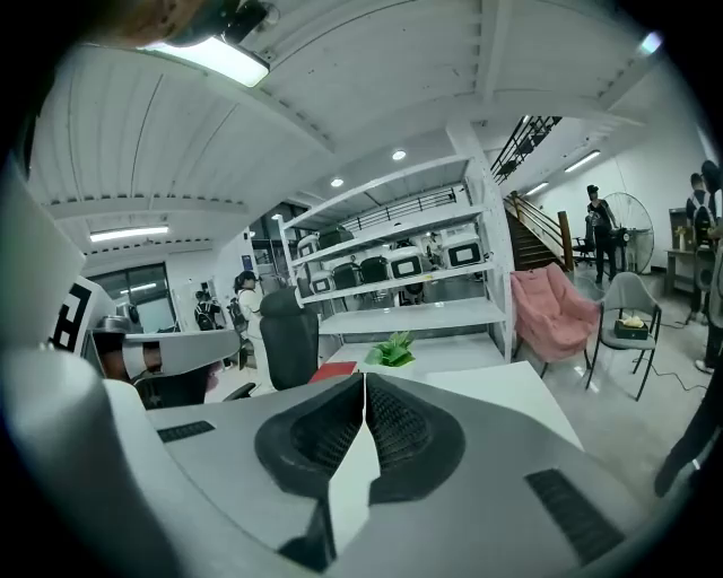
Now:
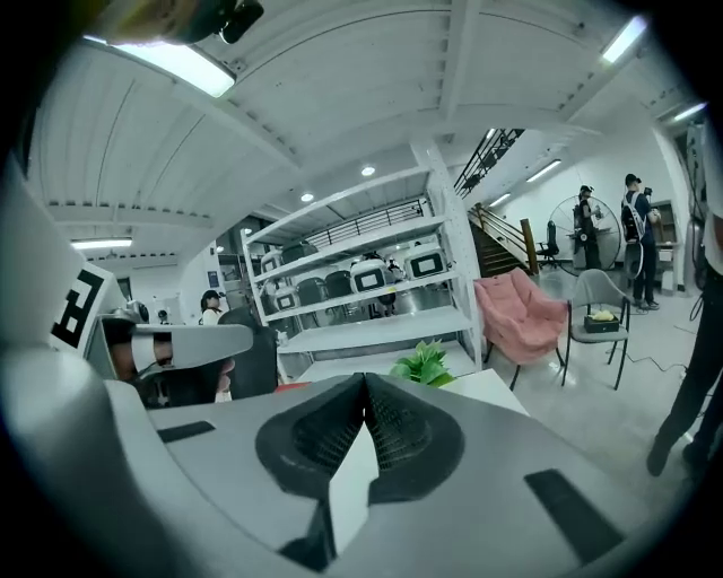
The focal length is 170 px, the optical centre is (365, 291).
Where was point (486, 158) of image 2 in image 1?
[522, 144]
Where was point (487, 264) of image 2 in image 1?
[522, 256]
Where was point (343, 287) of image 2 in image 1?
[379, 273]
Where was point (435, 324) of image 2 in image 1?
[465, 315]
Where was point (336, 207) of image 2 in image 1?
[373, 193]
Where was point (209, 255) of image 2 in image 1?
[243, 240]
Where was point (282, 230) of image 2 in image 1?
[319, 216]
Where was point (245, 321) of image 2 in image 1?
[288, 302]
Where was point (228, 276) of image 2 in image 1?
[260, 259]
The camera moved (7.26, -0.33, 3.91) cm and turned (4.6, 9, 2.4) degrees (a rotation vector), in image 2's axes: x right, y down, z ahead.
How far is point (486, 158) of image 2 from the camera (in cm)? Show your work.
In image 1: (522, 144)
Lens distortion: too large to triangulate
Estimated depth ~ 371.9 cm
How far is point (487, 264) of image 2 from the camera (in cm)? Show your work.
In image 1: (522, 256)
Lens distortion: too large to triangulate
Estimated depth ~ 378.9 cm
